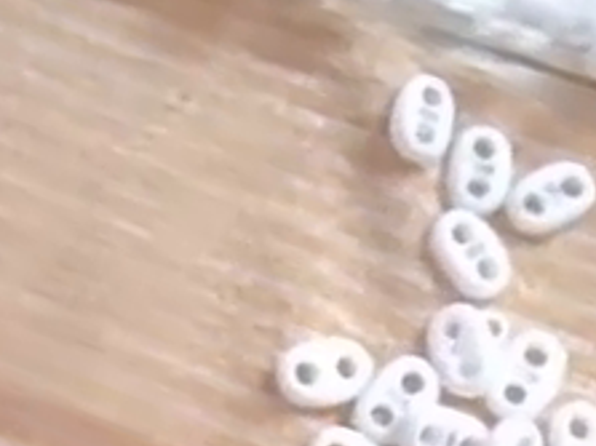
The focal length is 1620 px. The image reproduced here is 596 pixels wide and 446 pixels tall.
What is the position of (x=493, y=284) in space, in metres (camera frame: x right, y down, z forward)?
(0.046, 0.014, 0.390)

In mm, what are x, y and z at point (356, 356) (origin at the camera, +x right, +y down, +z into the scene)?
(13, 31, 380)

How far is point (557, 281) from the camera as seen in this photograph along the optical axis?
394 millimetres

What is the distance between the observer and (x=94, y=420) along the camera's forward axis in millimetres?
379

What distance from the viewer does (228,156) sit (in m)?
0.399

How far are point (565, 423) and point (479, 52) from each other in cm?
9.3

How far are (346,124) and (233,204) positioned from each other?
34 mm

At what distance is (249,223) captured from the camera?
392mm

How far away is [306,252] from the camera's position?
1.280 ft

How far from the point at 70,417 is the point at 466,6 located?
13.7 centimetres

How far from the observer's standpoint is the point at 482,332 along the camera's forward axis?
38.5 centimetres

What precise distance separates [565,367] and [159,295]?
96 millimetres

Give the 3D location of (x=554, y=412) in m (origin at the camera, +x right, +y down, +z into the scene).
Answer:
(0.059, 0.043, 0.381)

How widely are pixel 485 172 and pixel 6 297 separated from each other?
119 mm

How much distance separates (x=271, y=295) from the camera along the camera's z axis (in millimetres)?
387

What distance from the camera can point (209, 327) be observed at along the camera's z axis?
0.385 metres

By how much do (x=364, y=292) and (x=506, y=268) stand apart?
0.034 metres

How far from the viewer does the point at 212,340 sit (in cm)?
38.4
